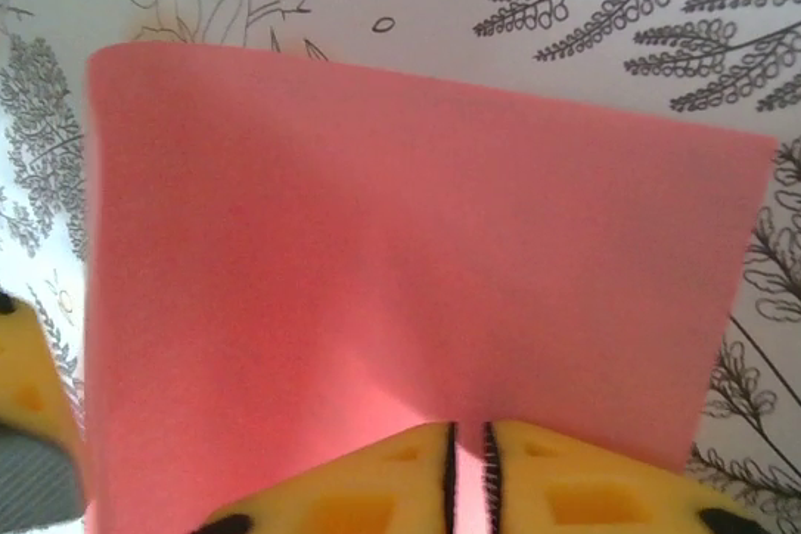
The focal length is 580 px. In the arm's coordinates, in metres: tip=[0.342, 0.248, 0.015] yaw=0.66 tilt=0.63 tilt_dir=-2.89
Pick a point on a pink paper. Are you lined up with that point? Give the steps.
Pink paper: at (345, 257)
Where the gripper would land, going straight down: (478, 443)
Offset right in the image ~ -0.026 m
Offset up in the image ~ 0.028 m
Image right, in the arm's axes = (cos(yaw), sin(yaw)) = (cos(0.66), sin(0.66)) = (0.790, 0.613)
Image up, in the arm's axes = (-sin(yaw), cos(yaw)) = (-0.613, 0.790)
Move = offset right * image right + offset up * image up = -0.026 * (0.790, 0.613) + 0.028 * (-0.613, 0.790) = (-0.038, 0.006) m
Goal = tip + move = (0.342, 0.248) + (-0.038, 0.006) = (0.304, 0.254) m
Distance to move = sqrt((-0.038)**2 + 0.006**2) = 0.038 m
Lined up (within 0.02 m)? 0.038 >= 0.02, so no
